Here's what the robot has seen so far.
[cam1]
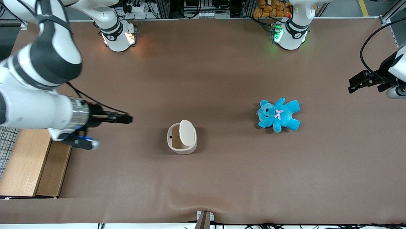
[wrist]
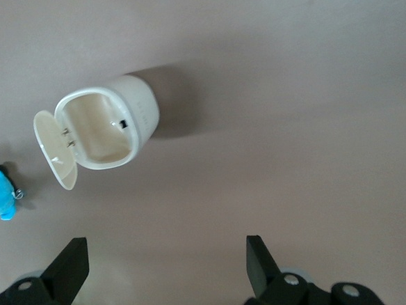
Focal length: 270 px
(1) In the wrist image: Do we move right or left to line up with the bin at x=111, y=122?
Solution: left
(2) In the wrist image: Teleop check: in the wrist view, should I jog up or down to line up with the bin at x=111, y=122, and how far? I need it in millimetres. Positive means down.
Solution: -44
